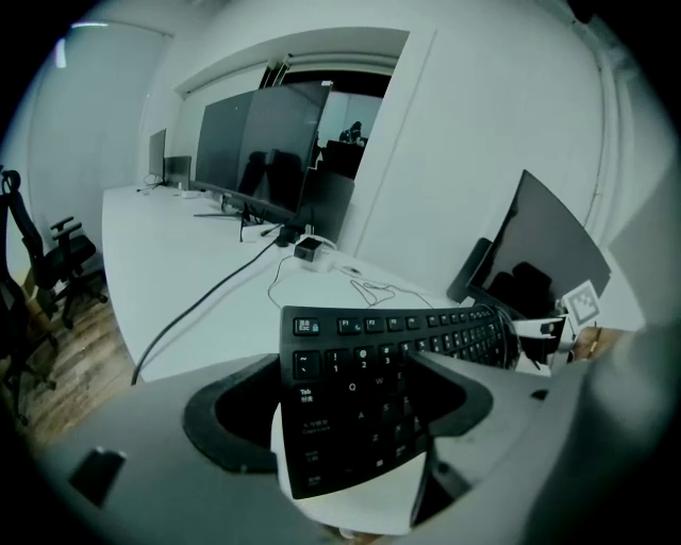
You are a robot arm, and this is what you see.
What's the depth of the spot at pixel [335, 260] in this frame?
roughly 0.530 m
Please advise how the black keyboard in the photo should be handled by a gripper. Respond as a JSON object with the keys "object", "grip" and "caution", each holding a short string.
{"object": "black keyboard", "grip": "Hold it gently but securely by its outer edges.", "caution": "Avoid pressing the keys or bending the casing."}
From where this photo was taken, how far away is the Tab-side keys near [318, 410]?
roughly 0.086 m
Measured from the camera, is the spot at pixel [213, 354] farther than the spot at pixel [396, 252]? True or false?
false
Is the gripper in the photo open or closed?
The gripper is open, with its two jaws apart.
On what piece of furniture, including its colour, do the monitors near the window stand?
A white desk
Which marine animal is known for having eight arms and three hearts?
The octopus
